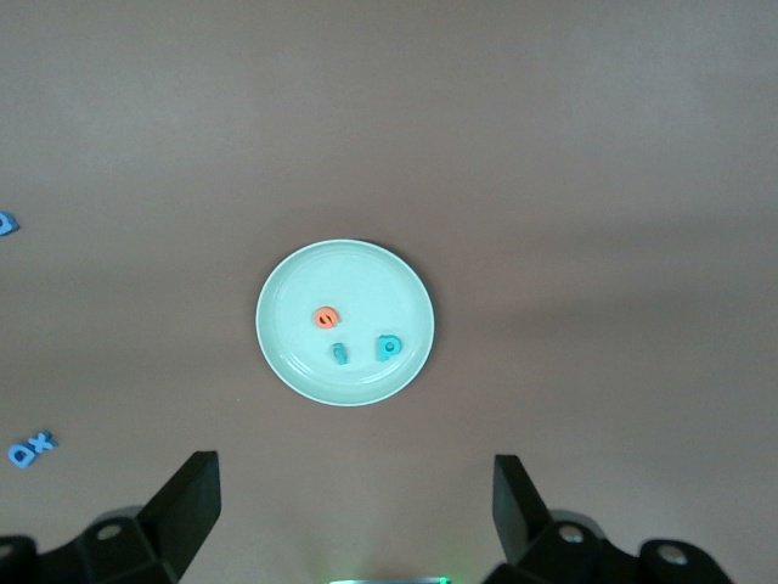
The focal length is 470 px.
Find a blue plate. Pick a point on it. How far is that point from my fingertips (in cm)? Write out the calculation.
Where the fingertips would meet: pixel (360, 465), depth ≈ 16.4 cm
Blue plate: pixel (358, 361), depth ≈ 55.9 cm
Ahead = object depth - fingertip depth = 55.9 - 16.4 = 39.5 cm
Right of the fingertips ≈ -2.9 cm
Down from the fingertips ≈ 2.1 cm
Straight-line distance = sqrt(ahead^2 + right^2 + down^2) = sqrt(39.5^2 + (-2.9)^2 + 2.1^2) = 39.7 cm
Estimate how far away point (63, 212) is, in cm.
51.6
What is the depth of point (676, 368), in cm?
55.8
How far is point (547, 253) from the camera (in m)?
0.521
